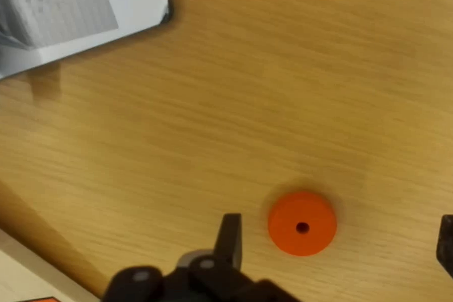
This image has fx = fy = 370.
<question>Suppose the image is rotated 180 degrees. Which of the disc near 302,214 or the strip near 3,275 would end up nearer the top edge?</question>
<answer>The strip.</answer>
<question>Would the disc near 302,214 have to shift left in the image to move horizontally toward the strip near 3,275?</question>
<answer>Yes.</answer>
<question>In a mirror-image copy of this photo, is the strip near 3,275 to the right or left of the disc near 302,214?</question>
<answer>Right.</answer>
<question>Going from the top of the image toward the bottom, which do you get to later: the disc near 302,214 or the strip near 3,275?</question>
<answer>The strip.</answer>
